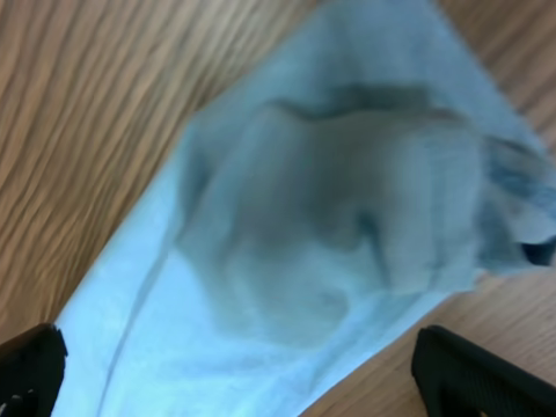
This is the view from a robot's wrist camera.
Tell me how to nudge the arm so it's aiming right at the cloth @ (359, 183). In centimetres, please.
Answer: 3.6 to the right, 3.1 up
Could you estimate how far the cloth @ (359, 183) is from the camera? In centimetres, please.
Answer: 11.1
